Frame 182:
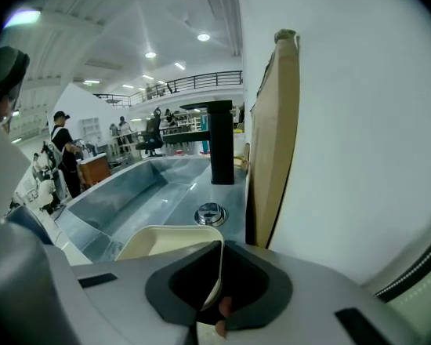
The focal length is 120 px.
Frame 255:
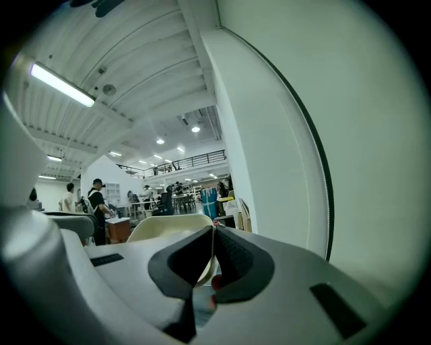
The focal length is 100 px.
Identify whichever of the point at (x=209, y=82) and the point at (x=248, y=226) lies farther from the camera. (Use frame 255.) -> the point at (x=209, y=82)
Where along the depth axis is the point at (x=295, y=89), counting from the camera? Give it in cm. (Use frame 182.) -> 6.6 cm
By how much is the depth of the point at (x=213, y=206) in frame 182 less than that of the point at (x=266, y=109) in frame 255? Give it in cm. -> 6.7 cm
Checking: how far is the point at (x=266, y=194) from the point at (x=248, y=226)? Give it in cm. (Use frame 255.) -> 17.8 cm
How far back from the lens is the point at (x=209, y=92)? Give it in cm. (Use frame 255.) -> 153.0 cm
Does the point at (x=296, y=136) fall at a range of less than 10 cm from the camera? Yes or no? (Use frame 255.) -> no
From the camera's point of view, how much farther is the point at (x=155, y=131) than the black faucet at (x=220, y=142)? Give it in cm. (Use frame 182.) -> 207.2 cm
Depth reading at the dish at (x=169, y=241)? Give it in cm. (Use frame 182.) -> 15.5 cm
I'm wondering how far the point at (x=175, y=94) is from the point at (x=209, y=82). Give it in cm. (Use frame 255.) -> 67.6 cm
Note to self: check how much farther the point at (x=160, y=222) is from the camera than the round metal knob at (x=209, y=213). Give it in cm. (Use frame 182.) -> 15.8 cm
